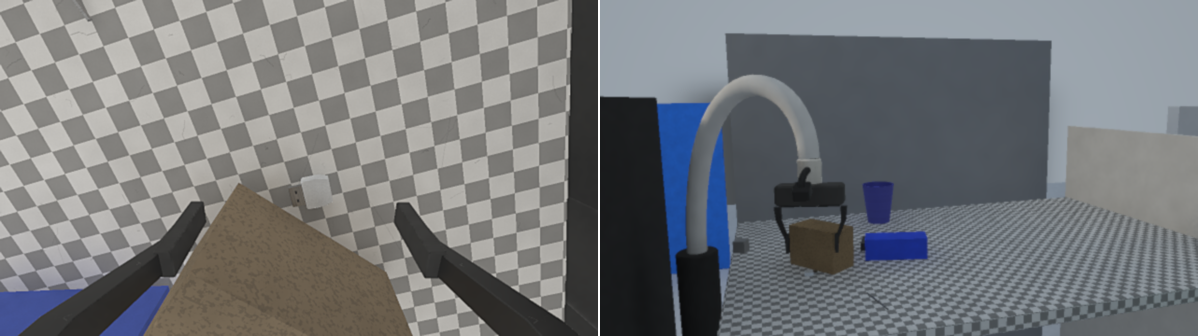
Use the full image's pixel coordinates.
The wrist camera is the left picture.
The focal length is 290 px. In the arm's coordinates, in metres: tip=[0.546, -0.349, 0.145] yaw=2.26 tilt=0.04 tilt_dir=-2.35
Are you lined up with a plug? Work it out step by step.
Plug: at (311, 192)
Spot straight below the gripper: (300, 175)
Gap right in the image: about 0.007 m
Gap up in the image: about -0.009 m
Image right, in the arm's axes = (cos(yaw), sin(yaw)) = (cos(2.26), sin(2.26)) = (-0.636, 0.772)
Image up, in the arm's axes = (-sin(yaw), cos(yaw)) = (-0.772, -0.636)
Move = gap right * image right + gap up * image up = 0.007 * (-0.636, 0.772) + (-0.009) * (-0.772, -0.636) = (0.002, 0.011) m
New position = tip + move = (0.546, -0.349) + (0.002, 0.011) = (0.548, -0.338) m
Length of the move = sqrt(0.002^2 + 0.011^2) = 0.011 m
Lined up (within 0.02 m)? 0.011 < 0.02, so yes
